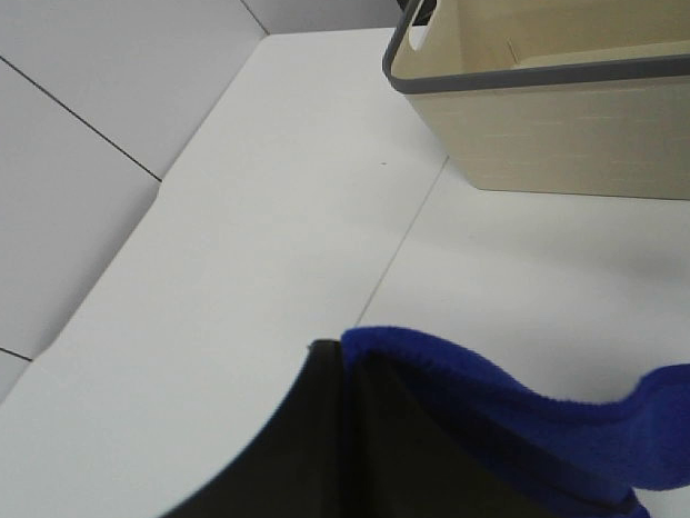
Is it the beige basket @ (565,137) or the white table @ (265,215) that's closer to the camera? beige basket
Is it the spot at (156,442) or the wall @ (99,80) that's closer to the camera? spot at (156,442)
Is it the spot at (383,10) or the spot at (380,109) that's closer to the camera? spot at (380,109)
